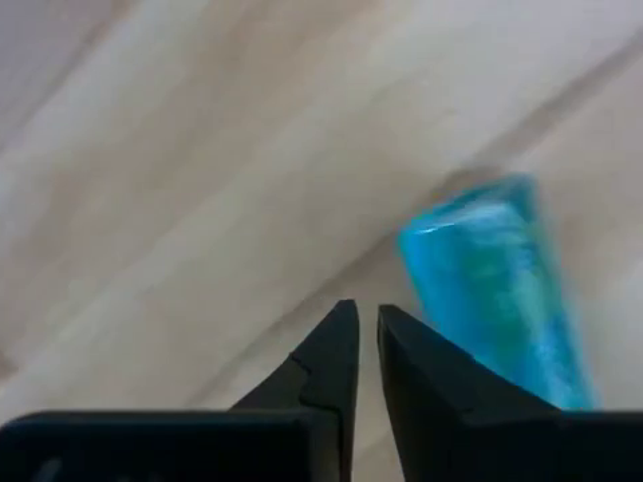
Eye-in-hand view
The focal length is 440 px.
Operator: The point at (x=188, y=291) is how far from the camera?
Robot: 0.119 metres
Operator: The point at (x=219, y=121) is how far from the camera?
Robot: 0.107 metres
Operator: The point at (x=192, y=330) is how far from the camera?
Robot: 0.122 metres
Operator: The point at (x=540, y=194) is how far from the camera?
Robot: 0.108 metres
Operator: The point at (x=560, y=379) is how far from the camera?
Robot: 0.111 metres
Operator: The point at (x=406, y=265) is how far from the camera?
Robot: 0.115 metres
